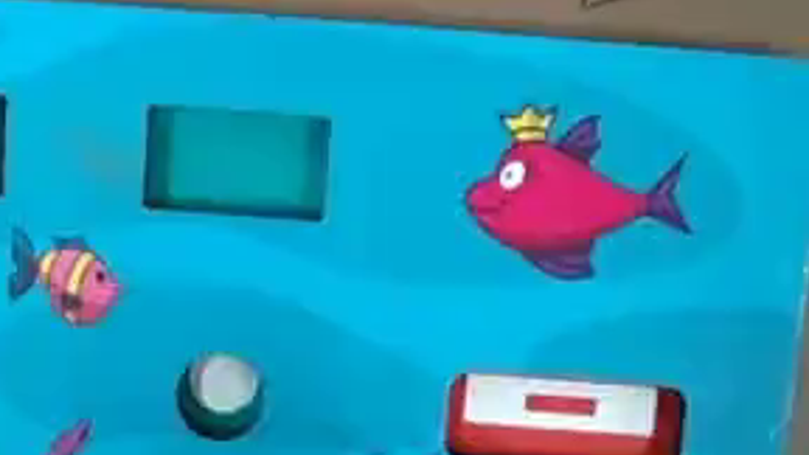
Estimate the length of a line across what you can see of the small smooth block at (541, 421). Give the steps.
Physical span ≈ 3.4 cm
Endpoints: (447, 415), (679, 432)
Apparent span = √((679 - 447)² + (432 - 415)²) = 233 px
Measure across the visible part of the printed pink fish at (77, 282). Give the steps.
Physical span ≈ 1.5 cm
Endpoints: (13, 273), (119, 288)
Apparent span = √((119 - 13)² + (288 - 273)²) = 107 px
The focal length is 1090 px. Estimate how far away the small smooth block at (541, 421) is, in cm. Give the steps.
Distance = focal length · physical span / apparent span = 1090 · 3.4 / 233 = 15.9 cm
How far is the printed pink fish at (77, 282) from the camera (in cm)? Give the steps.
Distance = focal length · physical span / apparent span = 1090 · 1.5 / 107 = 15.3 cm
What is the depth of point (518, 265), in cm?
15.5
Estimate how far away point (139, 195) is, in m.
0.15
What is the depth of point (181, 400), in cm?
15.9
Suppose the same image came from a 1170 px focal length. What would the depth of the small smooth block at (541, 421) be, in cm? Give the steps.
Distance = focal length · physical span / apparent span = 1170 · 3.4 / 233 = 17.1 cm
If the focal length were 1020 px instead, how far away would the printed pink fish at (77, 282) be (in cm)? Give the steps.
Distance = focal length · physical span / apparent span = 1020 · 1.5 / 107 = 14.3 cm
